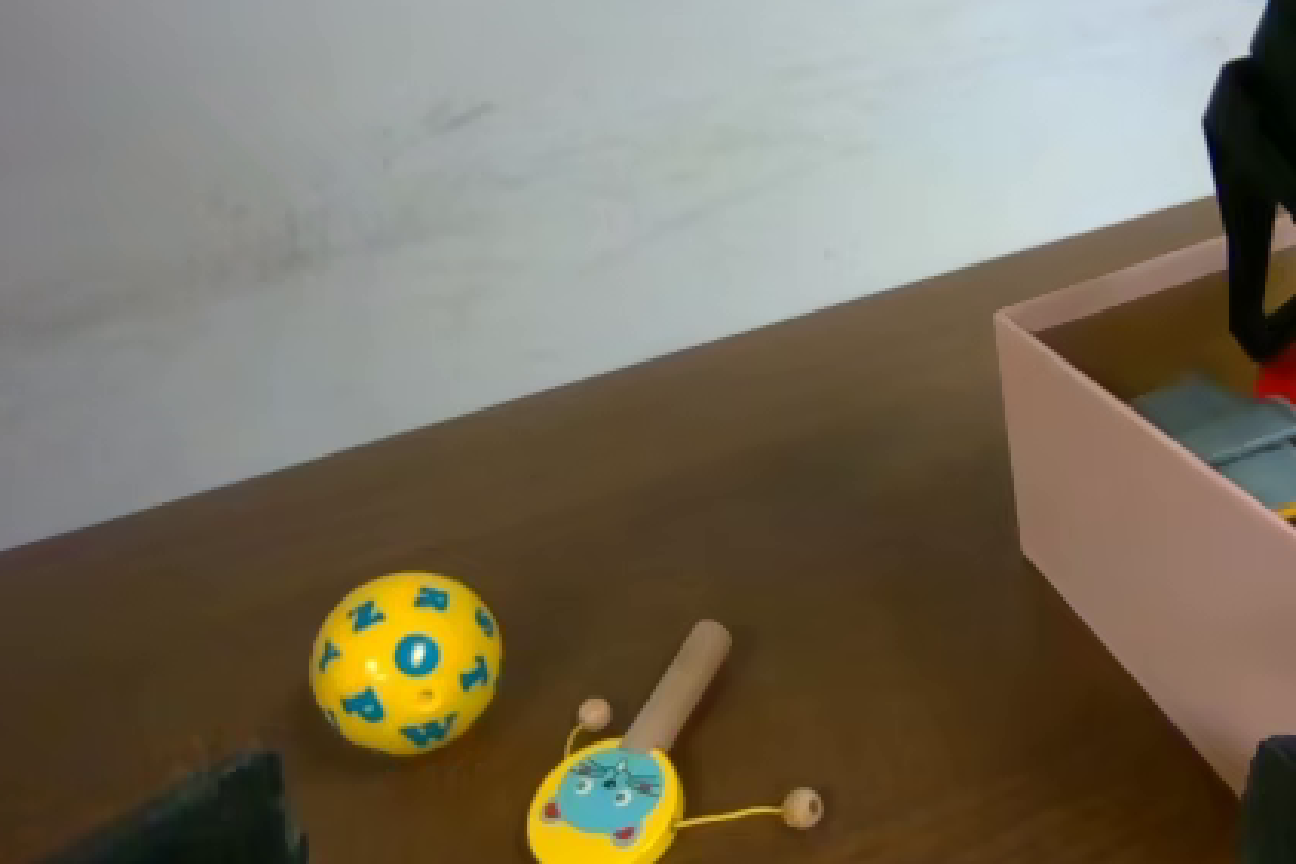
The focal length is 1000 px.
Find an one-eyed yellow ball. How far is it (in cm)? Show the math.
Position in the image: (412, 638)
Endpoints: (338, 730), (472, 596)
Apparent size = √((472 - 338)² + (730 - 596)²) = 190 px
True size ≈ 6.1 cm
Depth = focal length · true size / apparent size = 1000 · 6.1 / 190 = 32.1 cm
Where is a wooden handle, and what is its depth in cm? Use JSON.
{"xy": [684, 684], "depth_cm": 34.7}
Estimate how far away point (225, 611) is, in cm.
48.0
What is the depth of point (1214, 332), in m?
0.35
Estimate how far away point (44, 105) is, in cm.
50.0
